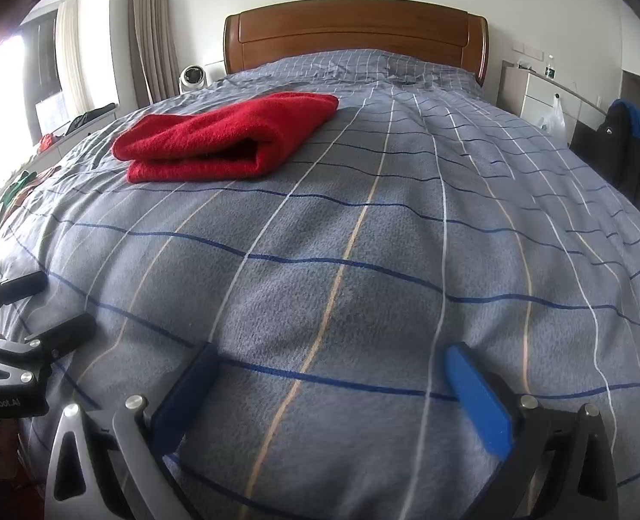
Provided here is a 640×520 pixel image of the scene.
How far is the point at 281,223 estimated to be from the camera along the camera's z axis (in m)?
0.136

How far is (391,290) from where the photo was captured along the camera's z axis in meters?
0.102

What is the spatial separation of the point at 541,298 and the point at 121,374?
18.8 centimetres

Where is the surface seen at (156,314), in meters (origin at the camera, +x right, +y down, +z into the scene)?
(-0.070, 0.023, 0.096)

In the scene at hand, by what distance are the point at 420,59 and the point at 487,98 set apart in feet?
1.814

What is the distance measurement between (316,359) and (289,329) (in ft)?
0.048

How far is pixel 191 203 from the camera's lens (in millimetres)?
157

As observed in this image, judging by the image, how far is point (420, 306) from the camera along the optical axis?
97 mm

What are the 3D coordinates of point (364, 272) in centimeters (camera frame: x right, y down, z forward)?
(1.8, 0.5, 10.8)

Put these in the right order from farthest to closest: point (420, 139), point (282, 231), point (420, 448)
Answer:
point (420, 139) > point (282, 231) > point (420, 448)

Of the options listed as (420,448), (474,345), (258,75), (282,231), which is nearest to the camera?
(420,448)

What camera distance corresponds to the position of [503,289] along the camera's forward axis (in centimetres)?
10.1

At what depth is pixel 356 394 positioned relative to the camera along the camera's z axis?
0.074m

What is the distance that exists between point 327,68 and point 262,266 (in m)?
1.290

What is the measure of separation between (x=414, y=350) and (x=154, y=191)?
21.0cm

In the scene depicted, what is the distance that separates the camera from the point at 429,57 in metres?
1.137

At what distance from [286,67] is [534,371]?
153.0 cm

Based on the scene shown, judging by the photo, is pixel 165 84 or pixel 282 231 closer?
pixel 282 231

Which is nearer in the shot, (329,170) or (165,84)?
(329,170)

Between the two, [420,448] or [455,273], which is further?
[455,273]

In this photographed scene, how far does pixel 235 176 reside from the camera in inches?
6.79

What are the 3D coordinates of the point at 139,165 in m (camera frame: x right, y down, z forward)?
(-0.166, -0.087, 0.190)

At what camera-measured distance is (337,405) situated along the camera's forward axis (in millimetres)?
71
